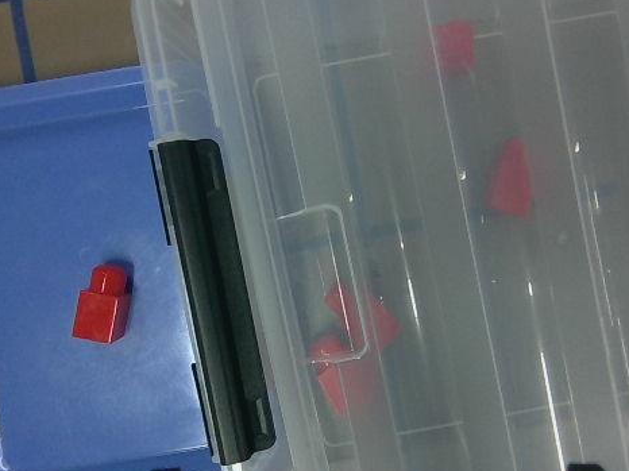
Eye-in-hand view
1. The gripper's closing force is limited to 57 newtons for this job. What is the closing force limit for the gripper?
The gripper's closing force limit is 57 newtons.
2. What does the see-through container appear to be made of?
It appears to be made of clear plastic.
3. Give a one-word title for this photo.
Blocks
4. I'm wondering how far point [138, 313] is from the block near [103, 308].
The direct distance between the block near [103, 308] and point [138, 313] works out to 34 mm.
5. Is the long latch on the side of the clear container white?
No, the long latch is black.
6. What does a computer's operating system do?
It manages the computer's hardware and lets other programs run on it.
